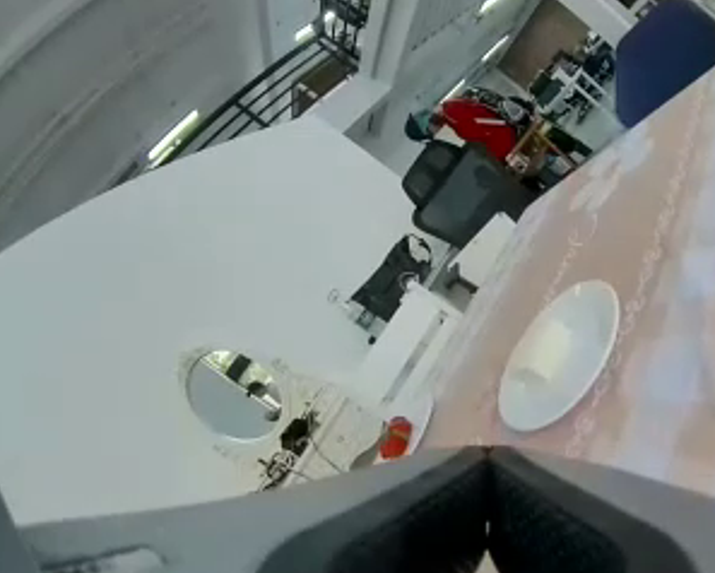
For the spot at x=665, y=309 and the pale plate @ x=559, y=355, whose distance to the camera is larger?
the pale plate @ x=559, y=355
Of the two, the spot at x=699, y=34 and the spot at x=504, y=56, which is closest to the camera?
the spot at x=699, y=34
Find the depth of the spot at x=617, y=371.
about 19.5 centimeters
